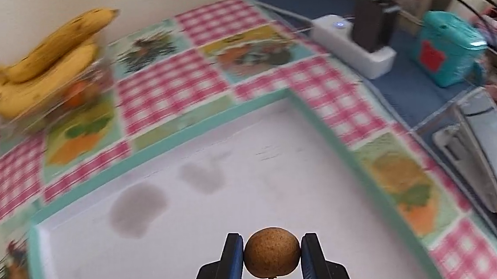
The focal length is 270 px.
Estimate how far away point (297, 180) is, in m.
0.236
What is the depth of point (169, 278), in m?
0.193
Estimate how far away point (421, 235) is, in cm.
20.9
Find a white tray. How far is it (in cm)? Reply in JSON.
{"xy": [271, 165], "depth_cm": 24.3}
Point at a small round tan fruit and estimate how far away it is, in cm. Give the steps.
Pixel: (271, 254)
Edges: (262, 229), (280, 276)
Size in pixels = √((280 − 262)² + (276 − 229)²) = 50 px
Real size ≈ 2.3 cm
Distance = focal length × real size ÷ size in pixels = 270 × 2.3 ÷ 50 = 12.4 cm
